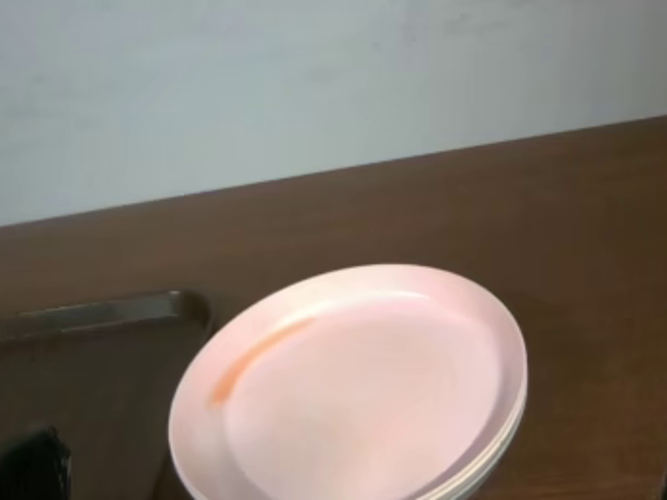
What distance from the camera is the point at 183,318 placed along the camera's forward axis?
18.01 inches

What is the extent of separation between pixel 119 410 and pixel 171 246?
0.683 ft

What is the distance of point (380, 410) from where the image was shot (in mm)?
331

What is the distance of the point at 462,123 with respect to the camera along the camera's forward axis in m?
0.596

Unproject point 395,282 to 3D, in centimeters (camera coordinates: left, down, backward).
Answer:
(-4.0, 2.0, -39.3)

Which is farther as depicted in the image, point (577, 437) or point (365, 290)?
point (365, 290)

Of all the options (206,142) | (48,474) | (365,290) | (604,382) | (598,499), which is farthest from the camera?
(206,142)

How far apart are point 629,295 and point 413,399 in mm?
150

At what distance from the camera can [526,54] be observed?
1.825 feet

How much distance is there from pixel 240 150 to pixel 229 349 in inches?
11.90

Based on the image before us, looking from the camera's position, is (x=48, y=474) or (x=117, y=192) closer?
(x=48, y=474)

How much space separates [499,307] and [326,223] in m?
0.226

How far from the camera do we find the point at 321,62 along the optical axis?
22.83 inches

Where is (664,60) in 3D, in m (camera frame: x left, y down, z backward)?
(-0.302, -0.173, -0.546)

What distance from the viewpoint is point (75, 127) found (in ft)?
2.098

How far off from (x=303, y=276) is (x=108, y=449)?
0.179m

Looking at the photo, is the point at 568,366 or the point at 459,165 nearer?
the point at 568,366

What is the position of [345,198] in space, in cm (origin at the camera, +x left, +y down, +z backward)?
(-1.2, -4.8, -57.0)

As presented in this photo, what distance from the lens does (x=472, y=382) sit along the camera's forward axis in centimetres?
33.1

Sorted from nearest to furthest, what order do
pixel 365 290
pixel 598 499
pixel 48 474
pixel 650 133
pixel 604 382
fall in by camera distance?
1. pixel 48 474
2. pixel 598 499
3. pixel 604 382
4. pixel 365 290
5. pixel 650 133

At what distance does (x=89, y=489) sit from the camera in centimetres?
33.9

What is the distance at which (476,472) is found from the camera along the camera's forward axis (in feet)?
0.866

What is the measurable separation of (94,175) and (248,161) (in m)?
0.167
